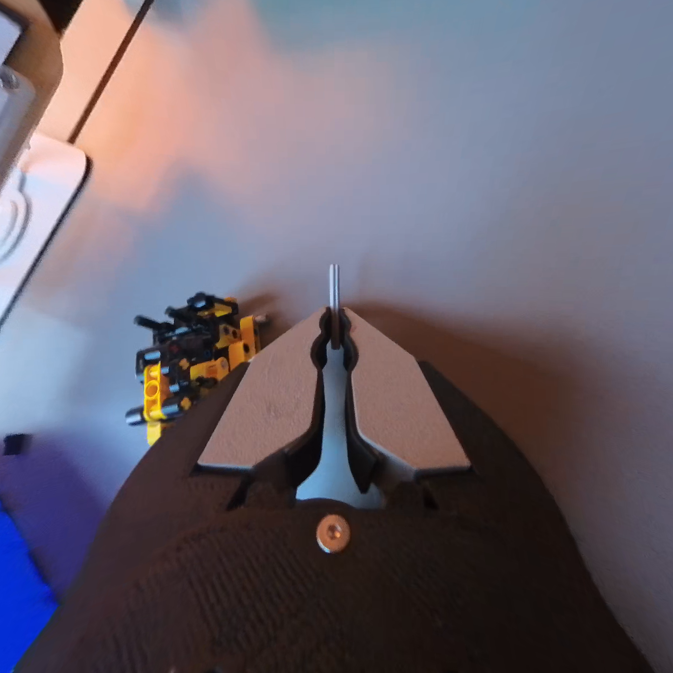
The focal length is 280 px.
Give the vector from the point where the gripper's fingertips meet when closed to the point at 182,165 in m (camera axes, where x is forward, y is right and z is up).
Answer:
(0.081, -0.127, 0.126)

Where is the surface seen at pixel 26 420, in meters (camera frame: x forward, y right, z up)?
(0.233, -0.255, -0.069)

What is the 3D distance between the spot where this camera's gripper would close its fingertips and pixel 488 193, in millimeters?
96

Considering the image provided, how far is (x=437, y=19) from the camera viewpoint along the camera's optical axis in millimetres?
176

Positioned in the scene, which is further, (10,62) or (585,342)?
(10,62)

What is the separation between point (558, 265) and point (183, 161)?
0.903 feet

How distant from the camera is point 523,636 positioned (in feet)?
0.129

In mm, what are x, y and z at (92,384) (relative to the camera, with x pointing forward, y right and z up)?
(215, -186, -36)

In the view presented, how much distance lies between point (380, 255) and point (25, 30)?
1.031ft

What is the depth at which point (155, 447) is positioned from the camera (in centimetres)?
6.8

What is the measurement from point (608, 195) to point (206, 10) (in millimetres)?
380

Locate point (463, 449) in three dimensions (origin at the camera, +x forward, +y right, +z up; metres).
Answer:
(0.068, 0.031, -0.027)

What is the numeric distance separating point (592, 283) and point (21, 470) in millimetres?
390

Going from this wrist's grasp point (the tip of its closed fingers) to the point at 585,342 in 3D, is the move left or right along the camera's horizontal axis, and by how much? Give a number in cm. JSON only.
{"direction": "right", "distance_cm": 10.2}

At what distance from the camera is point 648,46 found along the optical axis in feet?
0.430

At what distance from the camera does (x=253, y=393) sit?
0.083 m

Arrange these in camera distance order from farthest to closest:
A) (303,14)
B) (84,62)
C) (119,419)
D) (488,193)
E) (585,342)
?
(84,62), (303,14), (119,419), (488,193), (585,342)

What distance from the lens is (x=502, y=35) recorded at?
158 mm

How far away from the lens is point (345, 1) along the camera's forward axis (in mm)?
208

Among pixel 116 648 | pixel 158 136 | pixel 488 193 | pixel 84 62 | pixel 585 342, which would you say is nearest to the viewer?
pixel 116 648

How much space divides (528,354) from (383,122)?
15.8 cm

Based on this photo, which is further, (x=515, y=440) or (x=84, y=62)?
(x=84, y=62)

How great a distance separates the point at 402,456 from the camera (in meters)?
0.066

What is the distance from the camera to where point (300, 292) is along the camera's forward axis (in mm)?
169

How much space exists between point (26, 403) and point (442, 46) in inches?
15.92

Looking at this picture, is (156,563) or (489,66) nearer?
(156,563)

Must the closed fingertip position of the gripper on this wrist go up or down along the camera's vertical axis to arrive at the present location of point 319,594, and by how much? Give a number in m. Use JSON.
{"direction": "down", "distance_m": 0.054}
